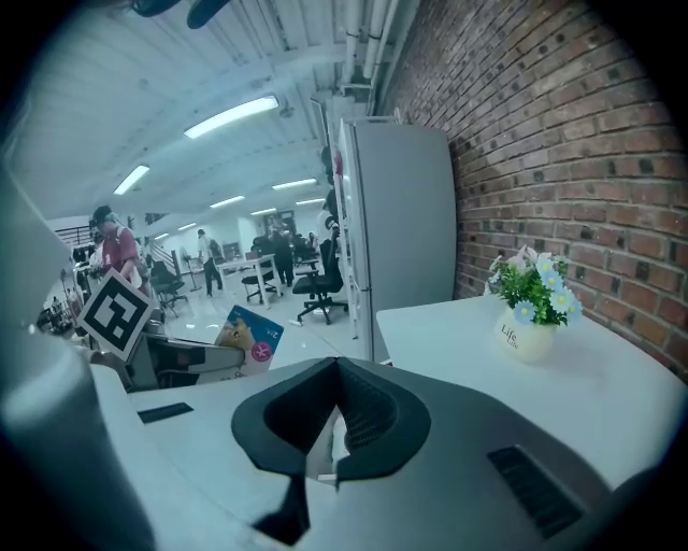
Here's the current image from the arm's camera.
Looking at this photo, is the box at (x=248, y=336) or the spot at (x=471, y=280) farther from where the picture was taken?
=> The spot at (x=471, y=280) is further.
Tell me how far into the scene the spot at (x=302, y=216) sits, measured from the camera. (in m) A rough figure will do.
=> About 3.4 metres from the camera.
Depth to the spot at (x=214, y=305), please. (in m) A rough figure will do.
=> Roughly 2.7 metres.
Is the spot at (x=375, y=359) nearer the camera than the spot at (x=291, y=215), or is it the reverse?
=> The spot at (x=375, y=359) is closest.
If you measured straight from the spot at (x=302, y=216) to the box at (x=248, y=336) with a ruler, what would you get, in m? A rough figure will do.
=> 3.6 metres
